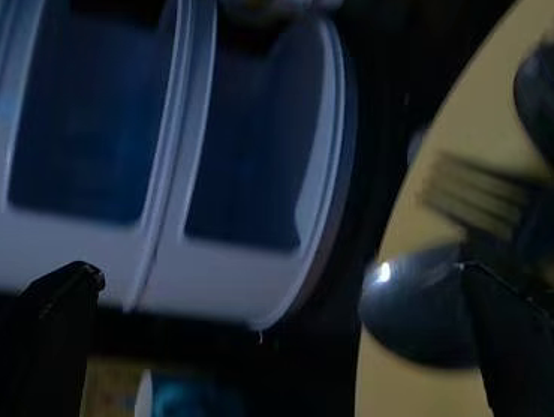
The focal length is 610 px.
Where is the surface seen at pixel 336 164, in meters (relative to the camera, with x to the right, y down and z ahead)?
(0.036, -0.028, 0.382)

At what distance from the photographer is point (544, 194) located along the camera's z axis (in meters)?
0.17

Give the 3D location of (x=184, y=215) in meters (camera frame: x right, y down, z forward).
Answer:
(-0.056, 0.004, 0.364)

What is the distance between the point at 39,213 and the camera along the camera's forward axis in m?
0.35

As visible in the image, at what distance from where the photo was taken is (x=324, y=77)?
1.349ft

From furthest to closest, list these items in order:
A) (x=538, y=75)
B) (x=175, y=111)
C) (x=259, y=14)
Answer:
1. (x=259, y=14)
2. (x=175, y=111)
3. (x=538, y=75)

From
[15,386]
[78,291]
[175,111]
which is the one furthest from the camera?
[175,111]

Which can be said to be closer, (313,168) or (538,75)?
(538,75)

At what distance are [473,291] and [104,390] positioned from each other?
42.7 cm

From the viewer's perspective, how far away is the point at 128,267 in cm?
37.6

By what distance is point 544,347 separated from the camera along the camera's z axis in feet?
0.27

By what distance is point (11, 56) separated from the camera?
0.34m

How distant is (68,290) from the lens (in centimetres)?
9.2

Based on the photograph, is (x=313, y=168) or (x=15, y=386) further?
(x=313, y=168)

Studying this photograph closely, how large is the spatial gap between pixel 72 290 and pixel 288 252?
306 mm

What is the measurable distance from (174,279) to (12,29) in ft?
0.59

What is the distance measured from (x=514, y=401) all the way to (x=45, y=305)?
68 mm

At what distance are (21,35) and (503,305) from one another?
328 millimetres

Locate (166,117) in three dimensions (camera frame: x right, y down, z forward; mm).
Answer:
(-64, -52, 345)

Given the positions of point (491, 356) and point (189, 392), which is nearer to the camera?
point (491, 356)

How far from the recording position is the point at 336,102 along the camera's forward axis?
395 mm

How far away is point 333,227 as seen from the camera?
15.16 inches

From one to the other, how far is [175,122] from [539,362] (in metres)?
0.28
